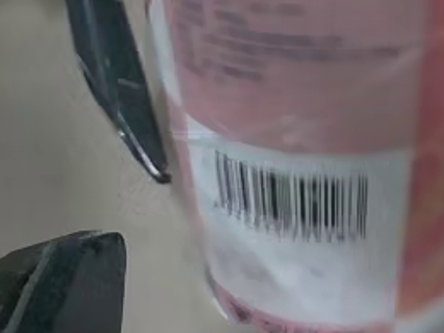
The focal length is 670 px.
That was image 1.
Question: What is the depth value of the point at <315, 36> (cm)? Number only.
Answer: 8.5

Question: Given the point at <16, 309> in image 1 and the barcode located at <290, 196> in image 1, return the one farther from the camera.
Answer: barcode located at <290, 196> in image 1

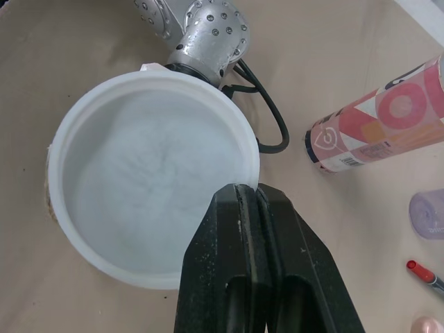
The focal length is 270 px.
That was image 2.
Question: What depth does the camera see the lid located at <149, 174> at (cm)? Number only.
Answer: 11.4

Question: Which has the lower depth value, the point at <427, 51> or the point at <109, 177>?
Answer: point at <109, 177>

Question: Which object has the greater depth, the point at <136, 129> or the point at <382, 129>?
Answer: point at <382, 129>

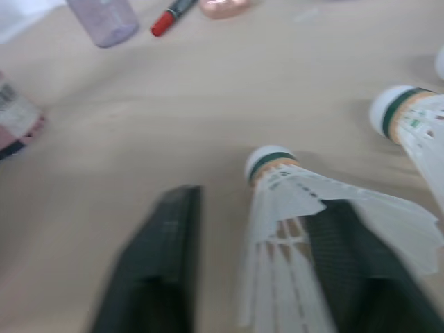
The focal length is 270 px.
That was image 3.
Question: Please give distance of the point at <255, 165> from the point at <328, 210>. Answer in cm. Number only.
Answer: 5.3

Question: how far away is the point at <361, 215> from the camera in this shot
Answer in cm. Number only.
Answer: 7.3

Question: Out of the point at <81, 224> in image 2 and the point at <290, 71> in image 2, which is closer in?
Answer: point at <81, 224> in image 2

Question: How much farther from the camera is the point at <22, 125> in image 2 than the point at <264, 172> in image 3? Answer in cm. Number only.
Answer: 8.5

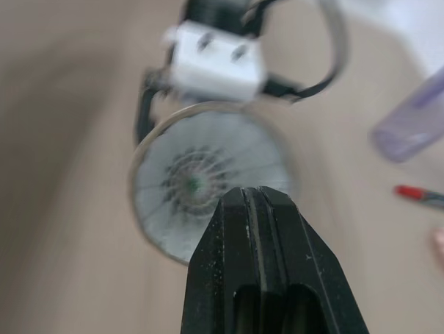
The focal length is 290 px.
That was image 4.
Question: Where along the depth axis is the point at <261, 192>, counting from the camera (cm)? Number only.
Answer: 8.2

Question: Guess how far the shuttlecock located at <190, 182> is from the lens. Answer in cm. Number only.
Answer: 13.9

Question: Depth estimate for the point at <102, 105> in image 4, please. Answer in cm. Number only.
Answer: 27.4

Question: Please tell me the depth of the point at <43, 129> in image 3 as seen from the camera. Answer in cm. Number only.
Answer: 26.0

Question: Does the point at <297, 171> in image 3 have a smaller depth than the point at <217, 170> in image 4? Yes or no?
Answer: yes

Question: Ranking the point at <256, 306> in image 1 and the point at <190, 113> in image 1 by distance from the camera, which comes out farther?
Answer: point at <256, 306> in image 1

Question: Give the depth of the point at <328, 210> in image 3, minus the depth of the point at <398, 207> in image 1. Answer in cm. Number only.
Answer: -3.3

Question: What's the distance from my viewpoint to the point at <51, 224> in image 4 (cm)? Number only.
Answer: 20.5

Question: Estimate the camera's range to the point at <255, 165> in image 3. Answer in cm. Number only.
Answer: 12.3

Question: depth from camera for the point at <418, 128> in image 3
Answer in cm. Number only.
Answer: 11.2

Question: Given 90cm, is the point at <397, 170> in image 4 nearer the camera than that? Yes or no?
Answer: yes

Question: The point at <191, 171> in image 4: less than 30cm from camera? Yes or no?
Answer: yes

